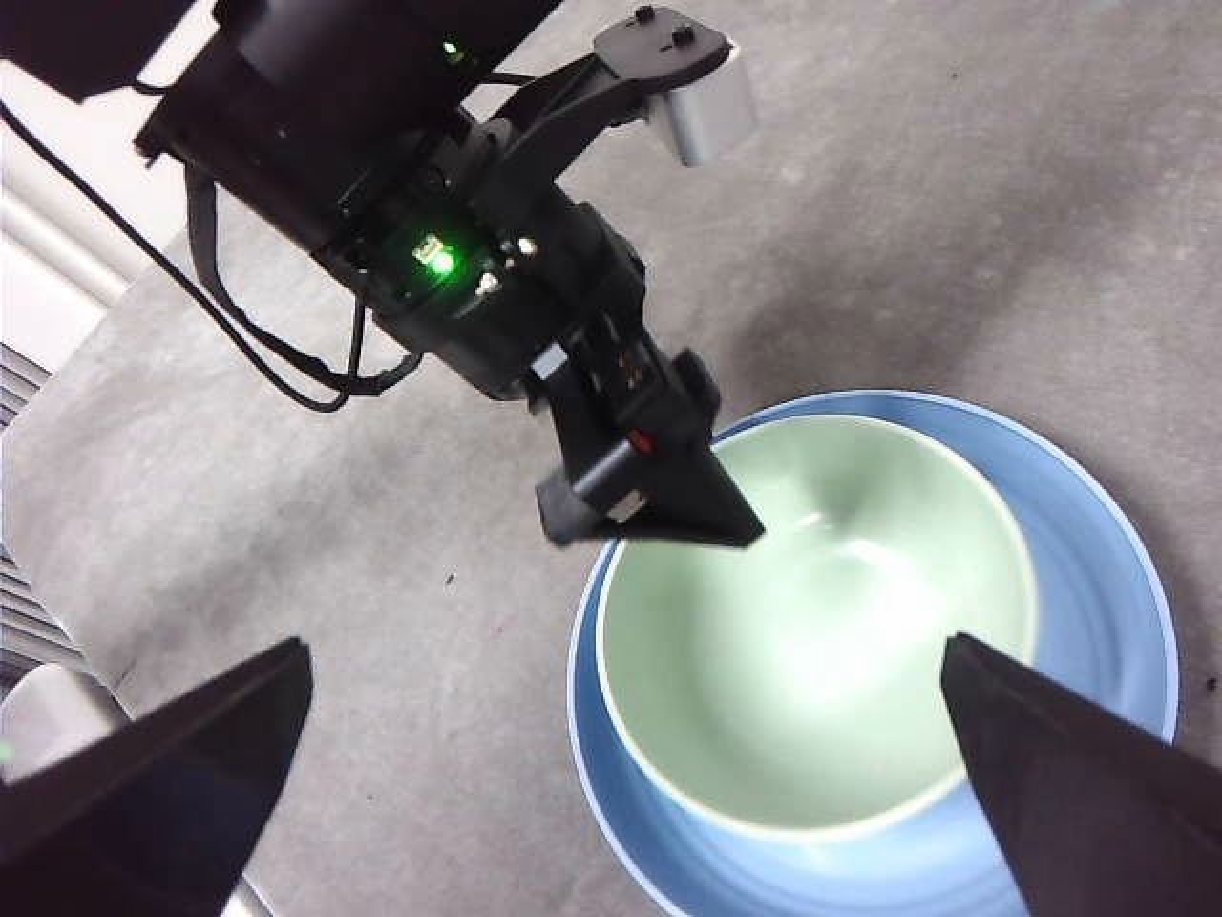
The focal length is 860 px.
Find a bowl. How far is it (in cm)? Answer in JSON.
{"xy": [821, 633], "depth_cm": 31.7}
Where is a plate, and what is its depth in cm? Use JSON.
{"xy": [1108, 575], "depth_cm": 27.6}
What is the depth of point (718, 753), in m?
0.30
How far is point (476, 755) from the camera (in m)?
0.36
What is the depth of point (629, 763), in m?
0.31
